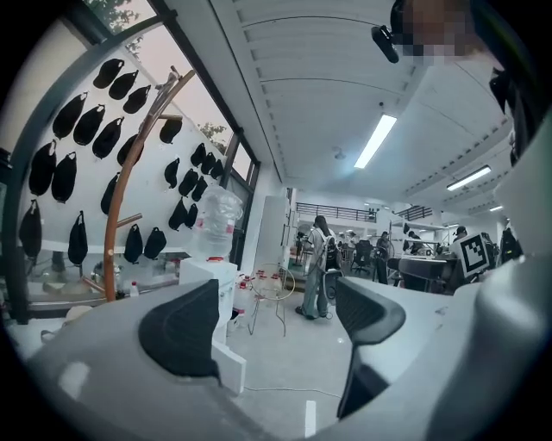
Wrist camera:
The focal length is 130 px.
Is the dispenser @ (226, 295) more distant from the camera than 1.5 meters?
a: Yes
b: No
b
Which has the larger depth value, pixel (242, 251) or pixel (228, 146)?
a: pixel (242, 251)
b: pixel (228, 146)
a
Camera distance of pixel (272, 158)?
a: 2.56 meters
b: 4.96 meters
c: 1.32 meters
a
How far is pixel (259, 263) from me, looking through this camera?
a: 4.36 meters
b: 2.27 meters
b
Give an estimate of the distance between pixel (272, 158) and the dispenser @ (226, 295).
a: 1.17 meters
b: 2.53 meters
b
whats closer to the camera pixel (251, 143) or pixel (247, 295)
a: pixel (247, 295)
b: pixel (251, 143)
a
Let me know the depth of pixel (218, 125).
a: 1.37 meters
b: 0.94 meters
a
Estimate the real-world distance between pixel (259, 263) and pixel (242, 251).
a: 0.39 meters
b: 0.81 meters
c: 1.66 meters
a
